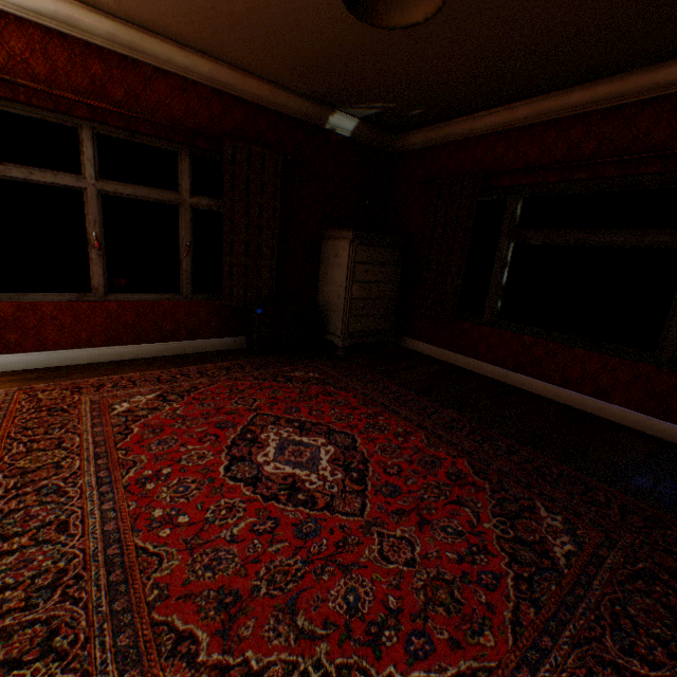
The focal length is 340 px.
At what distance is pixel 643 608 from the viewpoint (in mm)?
1444

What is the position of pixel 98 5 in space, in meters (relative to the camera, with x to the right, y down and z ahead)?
(-2.02, -2.81, 2.86)

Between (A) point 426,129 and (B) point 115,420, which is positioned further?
(A) point 426,129

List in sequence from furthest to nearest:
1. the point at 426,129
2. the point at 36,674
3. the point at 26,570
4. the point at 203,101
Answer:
the point at 426,129 > the point at 203,101 > the point at 26,570 > the point at 36,674

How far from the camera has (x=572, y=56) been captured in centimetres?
292

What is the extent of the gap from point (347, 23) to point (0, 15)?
8.98 feet

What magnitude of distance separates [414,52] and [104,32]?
109 inches

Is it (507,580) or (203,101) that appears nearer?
(507,580)

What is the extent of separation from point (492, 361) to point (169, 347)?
13.2 ft

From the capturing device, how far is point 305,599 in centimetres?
134

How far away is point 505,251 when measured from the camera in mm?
4227

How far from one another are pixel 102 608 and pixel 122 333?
308cm

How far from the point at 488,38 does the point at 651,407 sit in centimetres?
359

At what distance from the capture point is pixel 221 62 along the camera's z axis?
3.54 metres

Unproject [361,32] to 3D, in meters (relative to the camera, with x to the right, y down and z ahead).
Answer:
(0.19, -2.60, 2.87)

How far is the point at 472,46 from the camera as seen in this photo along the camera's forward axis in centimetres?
291

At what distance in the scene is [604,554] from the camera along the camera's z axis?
1708 mm

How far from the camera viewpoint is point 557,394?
3.79 meters

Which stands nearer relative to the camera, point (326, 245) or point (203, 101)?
point (203, 101)

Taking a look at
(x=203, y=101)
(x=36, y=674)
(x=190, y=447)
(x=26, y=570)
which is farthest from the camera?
(x=203, y=101)

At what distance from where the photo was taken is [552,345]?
3.80 m

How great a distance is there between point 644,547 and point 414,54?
4052 mm

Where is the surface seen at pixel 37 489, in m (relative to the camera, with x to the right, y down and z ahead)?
(-1.59, 0.80, 1.79)
